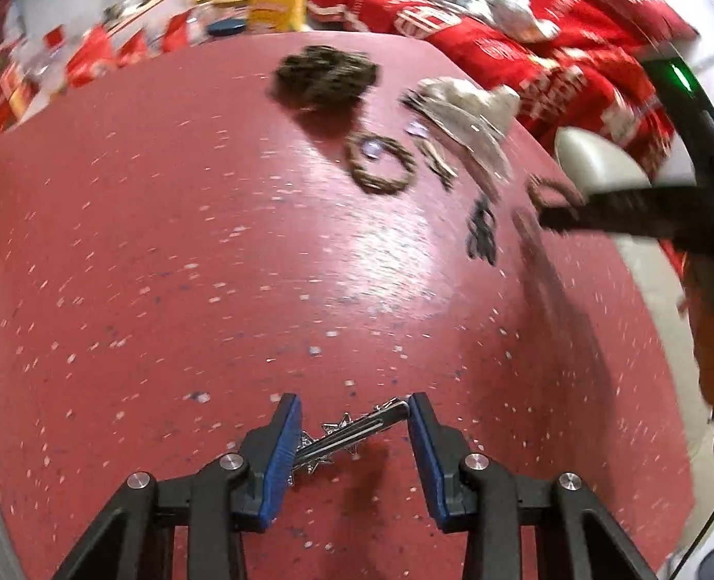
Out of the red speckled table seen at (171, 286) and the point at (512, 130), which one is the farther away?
point at (512, 130)
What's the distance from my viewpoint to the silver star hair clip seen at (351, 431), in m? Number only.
0.124
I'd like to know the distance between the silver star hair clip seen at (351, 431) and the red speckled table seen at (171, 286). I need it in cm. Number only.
11.9
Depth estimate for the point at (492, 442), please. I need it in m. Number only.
0.149
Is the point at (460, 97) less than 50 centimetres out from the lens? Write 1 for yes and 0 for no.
1
